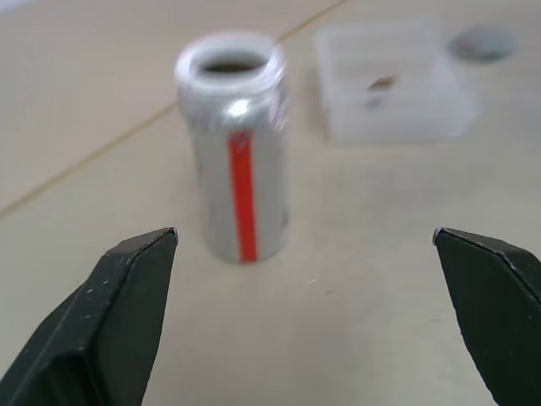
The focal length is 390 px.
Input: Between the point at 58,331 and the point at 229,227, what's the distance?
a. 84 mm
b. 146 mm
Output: b
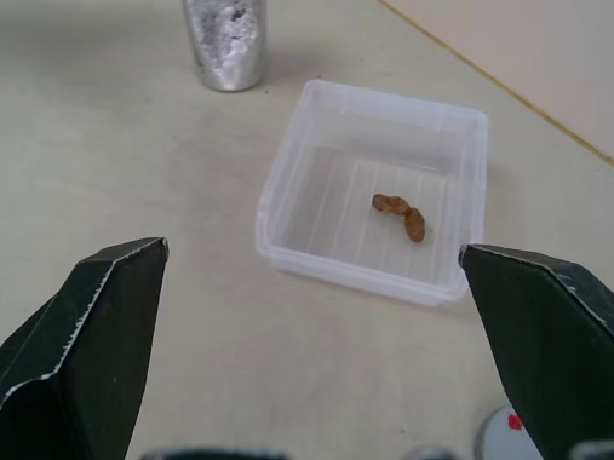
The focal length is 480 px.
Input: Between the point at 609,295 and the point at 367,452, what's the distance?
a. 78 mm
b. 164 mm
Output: b
